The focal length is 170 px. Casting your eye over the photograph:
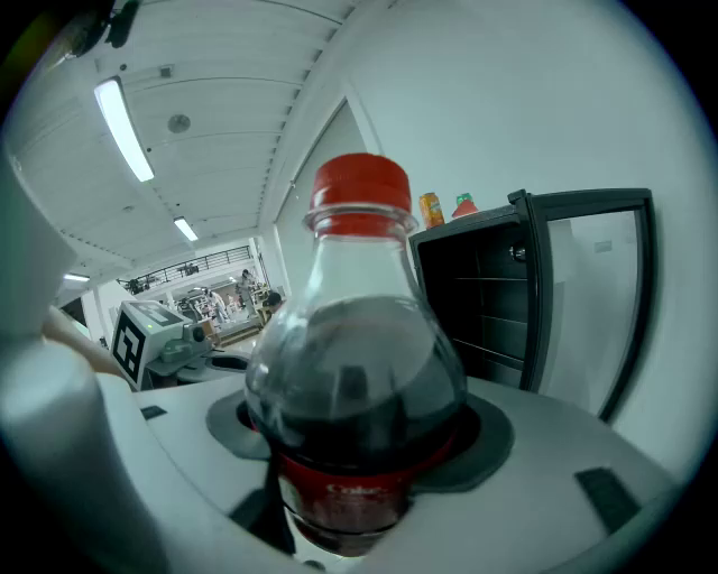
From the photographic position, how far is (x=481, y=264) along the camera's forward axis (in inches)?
24.26

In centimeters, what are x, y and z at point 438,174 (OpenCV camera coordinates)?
(38.1, -54.3, 68.8)

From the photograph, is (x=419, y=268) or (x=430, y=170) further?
(x=430, y=170)

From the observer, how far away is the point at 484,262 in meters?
0.606

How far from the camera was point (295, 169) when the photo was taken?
6.933 ft

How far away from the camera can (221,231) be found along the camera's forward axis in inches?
133.31

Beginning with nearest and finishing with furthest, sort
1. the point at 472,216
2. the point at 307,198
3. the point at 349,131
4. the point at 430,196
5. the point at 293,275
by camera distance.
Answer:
the point at 472,216 → the point at 430,196 → the point at 349,131 → the point at 307,198 → the point at 293,275

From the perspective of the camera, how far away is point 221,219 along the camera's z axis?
9.499ft

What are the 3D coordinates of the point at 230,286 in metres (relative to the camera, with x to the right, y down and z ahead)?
(-3.658, -0.006, 4.161)

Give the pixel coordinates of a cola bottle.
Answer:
(352, 370)

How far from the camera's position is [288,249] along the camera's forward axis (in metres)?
3.358

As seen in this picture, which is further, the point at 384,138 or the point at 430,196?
the point at 384,138

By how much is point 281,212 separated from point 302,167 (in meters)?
1.423

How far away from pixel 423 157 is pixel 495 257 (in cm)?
60.2

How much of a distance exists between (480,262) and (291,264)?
3.516m

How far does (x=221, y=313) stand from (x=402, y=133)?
213.82 inches

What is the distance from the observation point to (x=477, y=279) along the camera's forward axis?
63.9 cm

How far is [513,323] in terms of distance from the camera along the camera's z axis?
53.4 cm
